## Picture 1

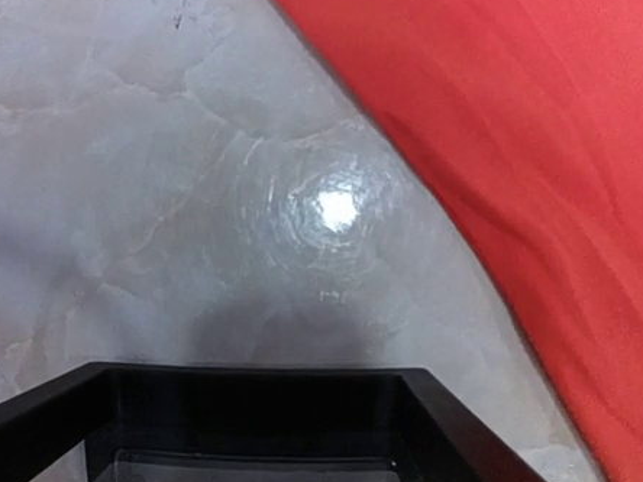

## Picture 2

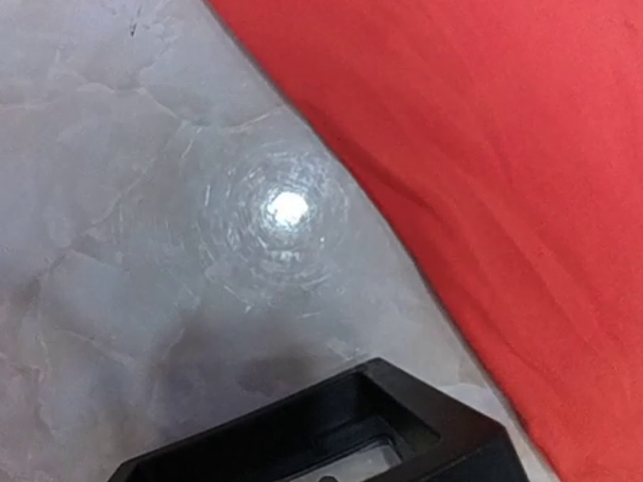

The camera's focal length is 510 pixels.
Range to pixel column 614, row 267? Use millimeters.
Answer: ~133 millimeters
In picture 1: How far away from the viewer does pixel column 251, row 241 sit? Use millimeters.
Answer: ~106 millimeters
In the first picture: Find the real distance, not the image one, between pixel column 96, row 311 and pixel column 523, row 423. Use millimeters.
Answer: ~97 millimeters
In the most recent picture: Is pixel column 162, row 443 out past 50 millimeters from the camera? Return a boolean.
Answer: true
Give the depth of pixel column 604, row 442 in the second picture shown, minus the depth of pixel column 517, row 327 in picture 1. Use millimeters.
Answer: 21 millimeters
